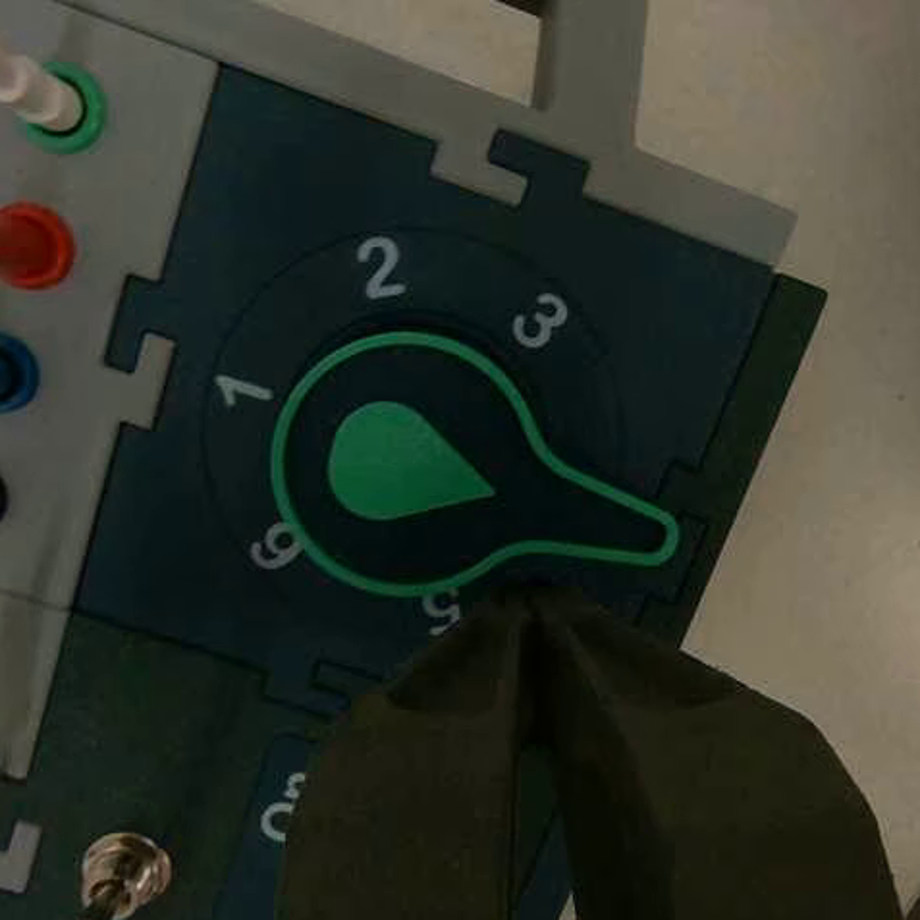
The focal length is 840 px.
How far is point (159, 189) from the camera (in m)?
0.137
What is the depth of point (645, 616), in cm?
15.7
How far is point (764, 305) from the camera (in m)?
0.146
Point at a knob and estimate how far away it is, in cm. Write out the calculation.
Location: (400, 465)
Edge pixels: (454, 339), (482, 573)
Apparent span = √((482 - 454)² + (573 - 339)²) = 236 px
True span ≈ 3.8 cm
Depth = focal length · true span / apparent span = 840 · 3.8 / 236 = 13.5 cm
